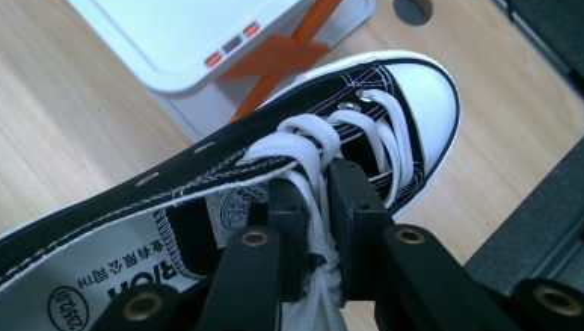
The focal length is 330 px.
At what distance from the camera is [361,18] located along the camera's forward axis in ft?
1.215

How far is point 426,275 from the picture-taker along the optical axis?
5.8 cm

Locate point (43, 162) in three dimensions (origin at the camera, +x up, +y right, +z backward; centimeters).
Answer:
(0.3, -24.3, -31.3)

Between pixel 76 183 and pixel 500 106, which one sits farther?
pixel 500 106

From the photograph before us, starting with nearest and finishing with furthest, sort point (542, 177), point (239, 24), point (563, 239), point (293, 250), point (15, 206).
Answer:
point (293, 250) < point (239, 24) < point (15, 206) < point (542, 177) < point (563, 239)

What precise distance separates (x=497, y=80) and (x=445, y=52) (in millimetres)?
71

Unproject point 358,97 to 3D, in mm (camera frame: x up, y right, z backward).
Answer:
(27, 26, -128)

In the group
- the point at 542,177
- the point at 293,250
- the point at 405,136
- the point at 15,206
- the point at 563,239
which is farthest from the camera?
the point at 563,239

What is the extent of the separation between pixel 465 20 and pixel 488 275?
0.941 meters

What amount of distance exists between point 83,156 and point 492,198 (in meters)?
0.437

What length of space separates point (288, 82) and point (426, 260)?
0.312 m

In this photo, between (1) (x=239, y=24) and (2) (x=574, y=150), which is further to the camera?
(2) (x=574, y=150)

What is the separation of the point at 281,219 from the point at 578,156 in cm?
146.1

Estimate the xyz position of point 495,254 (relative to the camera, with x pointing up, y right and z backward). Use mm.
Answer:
(-286, 654, -1067)

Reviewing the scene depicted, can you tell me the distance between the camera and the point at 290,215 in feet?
0.253

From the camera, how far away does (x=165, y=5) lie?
172mm

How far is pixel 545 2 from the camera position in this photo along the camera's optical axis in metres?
1.231

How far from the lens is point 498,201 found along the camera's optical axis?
37.2 centimetres

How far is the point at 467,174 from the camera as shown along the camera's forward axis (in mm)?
371

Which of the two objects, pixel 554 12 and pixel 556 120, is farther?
pixel 554 12

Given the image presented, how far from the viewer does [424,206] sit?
0.360m

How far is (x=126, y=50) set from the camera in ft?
0.537

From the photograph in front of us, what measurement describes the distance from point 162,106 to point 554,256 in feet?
4.260
